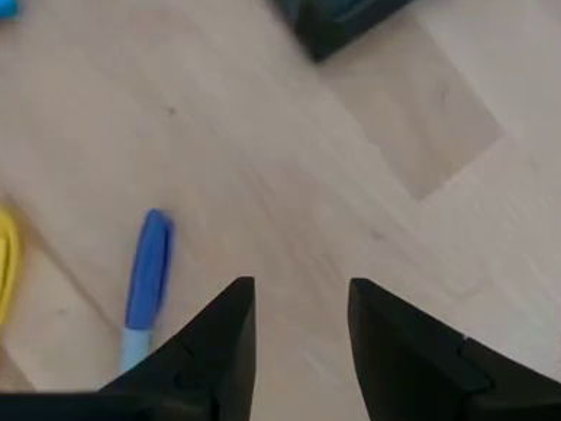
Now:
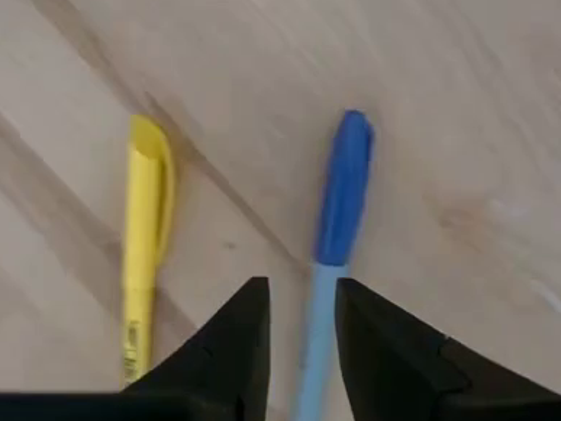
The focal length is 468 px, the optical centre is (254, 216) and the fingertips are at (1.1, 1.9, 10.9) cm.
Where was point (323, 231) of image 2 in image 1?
[130, 302]
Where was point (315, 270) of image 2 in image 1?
[124, 333]
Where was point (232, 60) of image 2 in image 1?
[71, 166]
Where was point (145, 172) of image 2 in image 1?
out of view
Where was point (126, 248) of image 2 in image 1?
out of view
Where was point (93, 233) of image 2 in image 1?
out of view
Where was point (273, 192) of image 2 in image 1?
[97, 270]
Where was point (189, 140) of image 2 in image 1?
[33, 224]
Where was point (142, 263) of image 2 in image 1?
out of view
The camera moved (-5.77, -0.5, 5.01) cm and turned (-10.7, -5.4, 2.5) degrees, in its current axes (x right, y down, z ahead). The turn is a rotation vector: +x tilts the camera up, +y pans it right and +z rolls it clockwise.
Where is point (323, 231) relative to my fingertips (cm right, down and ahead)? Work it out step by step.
Same point in image 1: (130, 302)
Lens distortion: small
Without the rotation = (130, 302) rotated by (10.7, 5.4, -2.5) degrees = (180, 217)
Parallax in x = 180 − 323 = -143 px
Pixels from centre = 180 − 254 = -74 px
Depth = (focal length × move right − pixels from centre × move ahead) / parallax = (468 × (-5.77) − (-74) × 5.01) / (-143) = (-2700.36 − (-370.74)) / (-143) = -2329.62 / (-143) = 16.3 cm
Right of the camera = (x − centre x) × depth / focal length = (323 − 254) × 16.3 / 468 = 2.4 cm
Down from the camera = (y − centre y) × depth / focal length = (231 − 216) × 16.3 / 468 = 0.5 cm
Offset = (right, down, depth) − fingertips = (2.4, 0.5, 16.3) − (1.1, 1.9, 10.9) = (1.3, -1.4, 5.4) cm
Between the fingers? no
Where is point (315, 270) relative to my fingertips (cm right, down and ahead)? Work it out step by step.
Same point in image 1: (124, 333)
Lens distortion: small
Without the rotation = (124, 333) rotated by (10.7, 5.4, -2.5) degrees = (177, 246)
Parallax in x = 177 − 315 = -138 px
Pixels from centre = 177 − 254 = -77 px
Depth = (focal length × move right − pixels from centre × move ahead) / parallax = (468 × (-5.77) − (-77) × 5.01) / (-138) = (-2700.36 − (-385.77)) / (-138) = -2314.59 / (-138) = 16.8 cm
Right of the camera = (x − centre x) × depth / focal length = (315 − 254) × 16.8 / 468 = 2.2 cm
Down from the camera = (y − centre y) × depth / focal length = (270 − 216) × 16.8 / 468 = 1.9 cm
Offset = (right, down, depth) − fingertips = (2.2, 1.9, 16.8) − (1.1, 1.9, 10.9) = (1.1, 0.0, 5.9) cm
Between the fingers? no
